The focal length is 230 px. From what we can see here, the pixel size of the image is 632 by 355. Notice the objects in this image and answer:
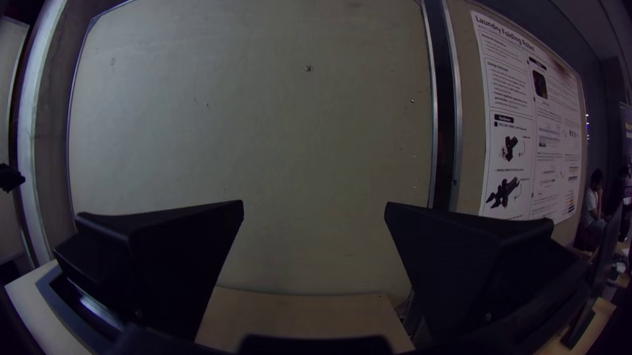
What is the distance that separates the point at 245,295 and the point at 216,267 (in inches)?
25.02

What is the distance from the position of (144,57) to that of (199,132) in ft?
1.264

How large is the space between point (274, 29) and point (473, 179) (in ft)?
2.537

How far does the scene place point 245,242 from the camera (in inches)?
23.40

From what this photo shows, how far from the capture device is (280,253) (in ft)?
1.956

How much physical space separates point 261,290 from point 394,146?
59.2 cm

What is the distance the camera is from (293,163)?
1.961 ft

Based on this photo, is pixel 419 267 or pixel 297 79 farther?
pixel 297 79

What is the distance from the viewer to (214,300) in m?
0.493

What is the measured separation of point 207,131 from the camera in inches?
23.33

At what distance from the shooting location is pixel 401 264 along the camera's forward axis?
0.605m

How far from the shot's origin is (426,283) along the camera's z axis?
0.065 m

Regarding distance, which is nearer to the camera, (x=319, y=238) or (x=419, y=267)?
(x=419, y=267)

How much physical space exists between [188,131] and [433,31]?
0.836m

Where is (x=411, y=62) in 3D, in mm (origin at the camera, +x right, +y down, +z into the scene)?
(294, -267, 606)

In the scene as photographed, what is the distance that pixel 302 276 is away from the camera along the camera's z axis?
0.596 m

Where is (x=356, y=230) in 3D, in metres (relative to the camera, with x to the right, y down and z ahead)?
(0.117, 0.227, 0.601)

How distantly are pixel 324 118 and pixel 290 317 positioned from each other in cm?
54.7

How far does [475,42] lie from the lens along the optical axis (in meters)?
0.591

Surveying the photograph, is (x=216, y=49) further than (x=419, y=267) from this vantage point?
Yes

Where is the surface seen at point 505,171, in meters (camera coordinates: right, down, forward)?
(0.684, 0.077, 0.594)
